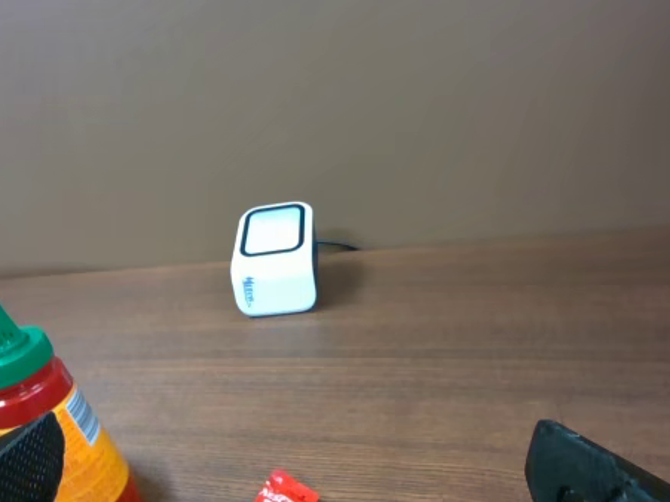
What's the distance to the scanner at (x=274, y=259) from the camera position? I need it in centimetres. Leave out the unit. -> 50.9
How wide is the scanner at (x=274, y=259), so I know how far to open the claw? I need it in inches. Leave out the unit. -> 3.7
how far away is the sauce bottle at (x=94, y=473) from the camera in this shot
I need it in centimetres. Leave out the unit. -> 25.6
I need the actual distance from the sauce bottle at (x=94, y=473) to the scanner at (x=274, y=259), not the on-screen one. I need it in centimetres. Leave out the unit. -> 29.1
